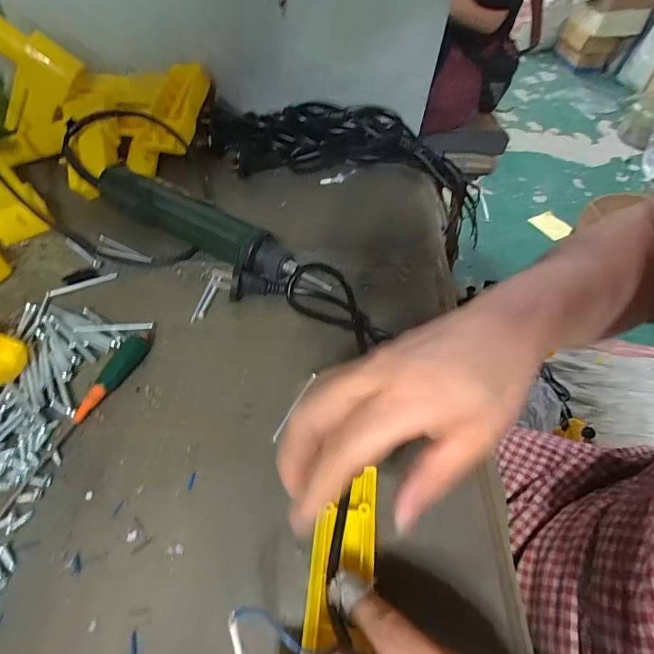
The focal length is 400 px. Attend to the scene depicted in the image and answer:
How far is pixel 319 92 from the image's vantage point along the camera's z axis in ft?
1.709

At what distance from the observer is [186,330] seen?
0.327 m

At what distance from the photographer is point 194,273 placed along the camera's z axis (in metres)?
0.370

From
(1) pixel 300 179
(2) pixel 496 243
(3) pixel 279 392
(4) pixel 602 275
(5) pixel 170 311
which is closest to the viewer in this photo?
(4) pixel 602 275

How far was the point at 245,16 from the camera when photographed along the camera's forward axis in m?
0.454

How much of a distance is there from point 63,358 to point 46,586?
0.151 metres

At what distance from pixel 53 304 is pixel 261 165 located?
0.938 ft

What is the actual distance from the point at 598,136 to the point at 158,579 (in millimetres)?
2731

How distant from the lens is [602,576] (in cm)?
25.1

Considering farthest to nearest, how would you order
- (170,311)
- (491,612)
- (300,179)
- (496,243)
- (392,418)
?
(496,243) → (300,179) → (170,311) → (491,612) → (392,418)

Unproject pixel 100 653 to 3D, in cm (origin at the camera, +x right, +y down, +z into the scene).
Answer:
(-11.4, 16.5, 20.0)

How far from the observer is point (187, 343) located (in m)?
0.320

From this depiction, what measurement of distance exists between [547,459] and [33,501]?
414mm

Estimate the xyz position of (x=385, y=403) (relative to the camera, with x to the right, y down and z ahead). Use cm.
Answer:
(2.5, 3.2, 16.9)

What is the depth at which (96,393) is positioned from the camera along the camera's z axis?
0.919 ft

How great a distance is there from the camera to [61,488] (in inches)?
9.75

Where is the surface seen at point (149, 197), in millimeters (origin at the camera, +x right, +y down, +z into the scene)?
(-166, -122, 373)

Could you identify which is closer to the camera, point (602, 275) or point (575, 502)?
point (602, 275)

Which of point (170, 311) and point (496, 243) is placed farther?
point (496, 243)

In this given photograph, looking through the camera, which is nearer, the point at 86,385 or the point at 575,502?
the point at 86,385

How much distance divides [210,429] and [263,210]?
261 millimetres

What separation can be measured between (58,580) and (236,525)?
9.8 centimetres

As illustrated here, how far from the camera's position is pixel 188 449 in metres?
0.266
